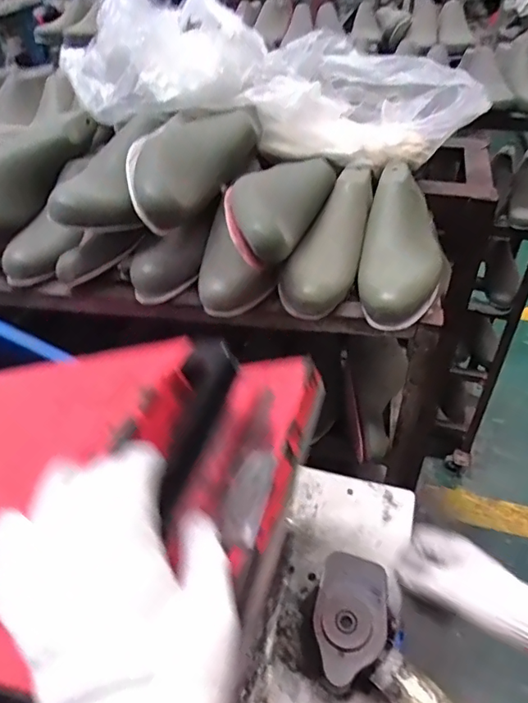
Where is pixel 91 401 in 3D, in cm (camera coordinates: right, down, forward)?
(-12.3, 3.5, 37.3)

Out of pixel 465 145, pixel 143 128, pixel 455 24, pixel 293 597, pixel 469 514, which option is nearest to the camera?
pixel 293 597

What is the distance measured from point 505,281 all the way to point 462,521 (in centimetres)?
71.5

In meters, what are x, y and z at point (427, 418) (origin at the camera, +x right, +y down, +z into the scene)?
(0.488, 0.200, 1.557)

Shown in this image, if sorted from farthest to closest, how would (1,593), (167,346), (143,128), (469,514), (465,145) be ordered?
(469,514) → (465,145) → (143,128) → (167,346) → (1,593)

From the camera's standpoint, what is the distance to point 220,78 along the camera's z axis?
0.64m

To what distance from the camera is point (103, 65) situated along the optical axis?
68.4 cm

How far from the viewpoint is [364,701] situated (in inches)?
19.01

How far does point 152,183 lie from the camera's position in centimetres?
54.5

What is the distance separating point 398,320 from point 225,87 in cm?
37.8

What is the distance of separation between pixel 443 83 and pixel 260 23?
99.5cm

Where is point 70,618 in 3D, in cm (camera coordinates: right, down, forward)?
(-9.0, 12.4, 24.2)

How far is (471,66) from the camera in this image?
3.883 feet

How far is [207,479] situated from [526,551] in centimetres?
144.6

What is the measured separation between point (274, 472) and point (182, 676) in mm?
159

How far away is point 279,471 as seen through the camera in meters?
0.39

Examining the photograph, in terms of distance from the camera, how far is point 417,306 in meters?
0.56

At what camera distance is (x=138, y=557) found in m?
0.25

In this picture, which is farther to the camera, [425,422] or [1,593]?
[425,422]

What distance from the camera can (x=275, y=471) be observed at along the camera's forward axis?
38.3 centimetres

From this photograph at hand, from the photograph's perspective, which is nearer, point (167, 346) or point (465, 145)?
point (167, 346)

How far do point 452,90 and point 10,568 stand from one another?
28.55 inches
